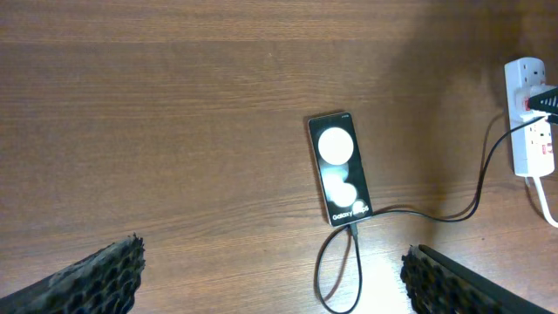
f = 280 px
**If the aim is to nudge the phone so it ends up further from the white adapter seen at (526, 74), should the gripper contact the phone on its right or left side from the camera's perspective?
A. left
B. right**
B.

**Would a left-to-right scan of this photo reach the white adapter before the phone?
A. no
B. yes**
A.

